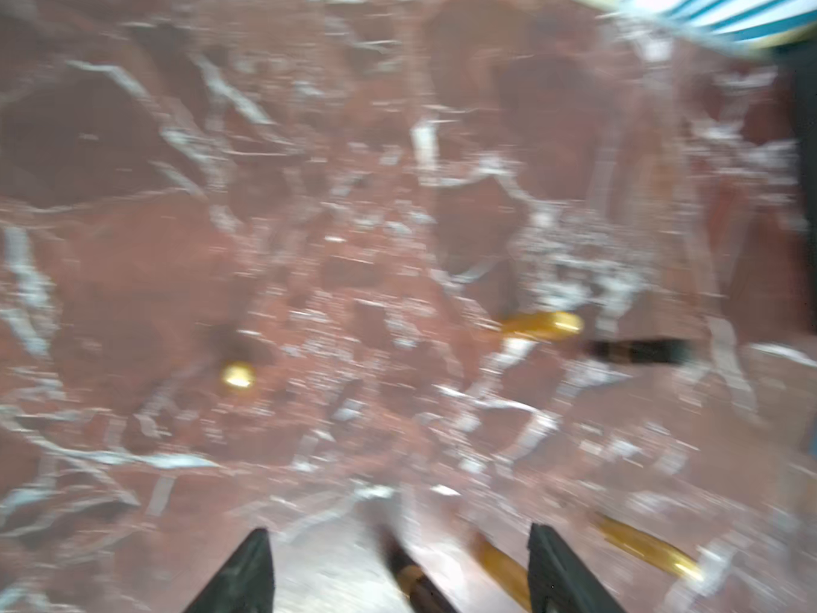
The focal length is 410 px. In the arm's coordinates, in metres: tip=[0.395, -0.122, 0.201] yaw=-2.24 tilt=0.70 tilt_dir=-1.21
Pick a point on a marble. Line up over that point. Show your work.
Marble: at (162, 166)
Where the gripper would land: (289, 429)
Offset right in the picture ≈ -0.080 m
Offset up in the picture ≈ 0.153 m
Picture right, in the arm's axes = (cos(yaw), sin(yaw)) = (cos(-2.24), sin(-2.24)) = (-0.620, -0.784)
Picture up, in the arm's axes = (-sin(yaw), cos(yaw)) = (0.784, -0.620)
Move = offset right × picture right + offset up × picture up = -0.080 × (-0.620, -0.784) + 0.153 × (0.784, -0.620) = (0.170, -0.032) m
New position = tip + move = (0.395, -0.122) + (0.170, -0.032) = (0.565, -0.154) m
Length of the move = √(0.170² + (-0.032)²) = 0.173 m
Lined up to begin with (within 0.02 m)? 0.173 ≥ 0.02, so no
